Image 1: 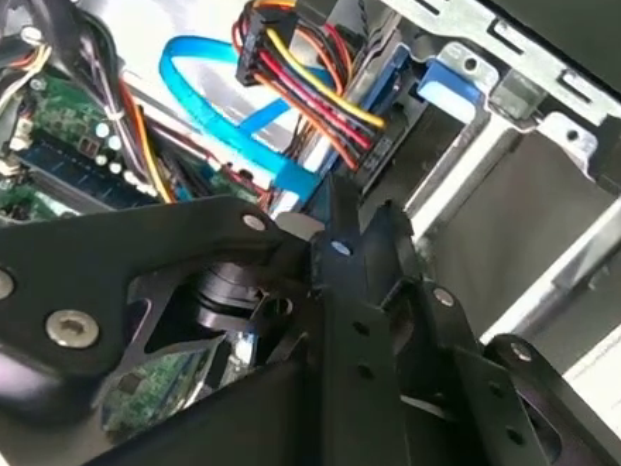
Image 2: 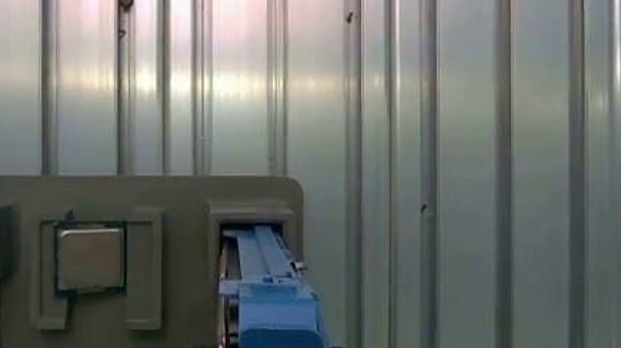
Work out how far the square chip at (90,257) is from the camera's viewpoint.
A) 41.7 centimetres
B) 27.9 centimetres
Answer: B
